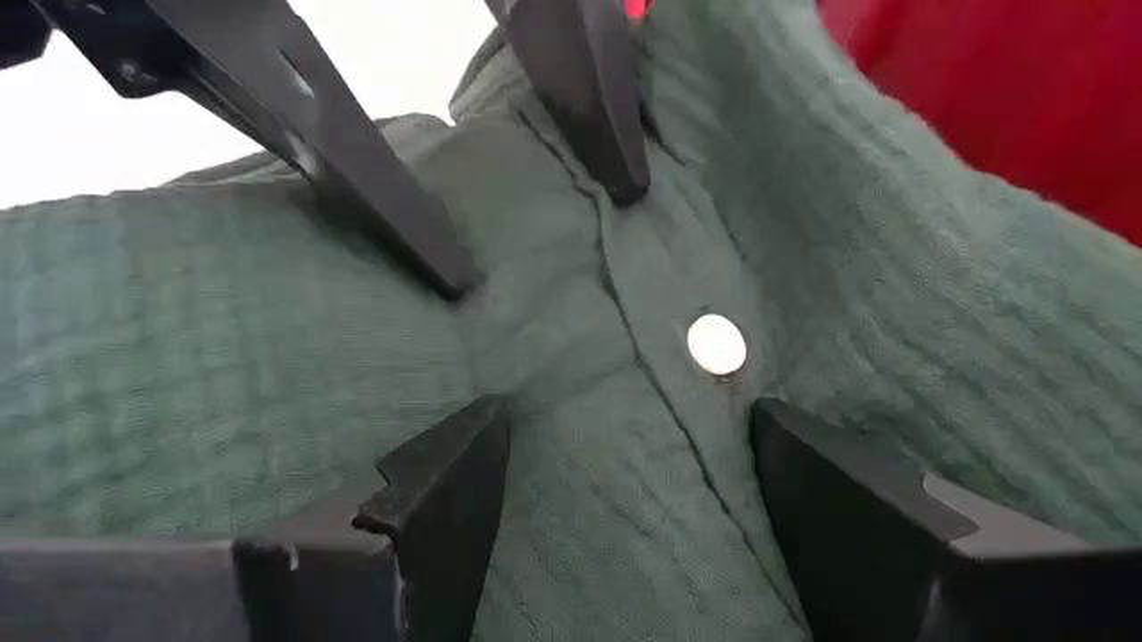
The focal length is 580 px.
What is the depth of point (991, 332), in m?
0.087
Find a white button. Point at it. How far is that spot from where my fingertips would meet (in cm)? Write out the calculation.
Where the fingertips would meet: at (629, 422), depth ≈ 10.9 cm
White button: at (716, 341), depth ≈ 11.5 cm
Ahead = object depth - fingertip depth = 11.5 - 10.9 = 0.6 cm
Right of the fingertips ≈ 1.8 cm
Down from the fingertips ≈ -1.5 cm
Distance = √(ahead² + right² + down²) = √(0.6² + 1.8² + (-1.5)²) = 2.4 cm
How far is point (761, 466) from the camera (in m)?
0.100
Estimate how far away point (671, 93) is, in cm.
13.6
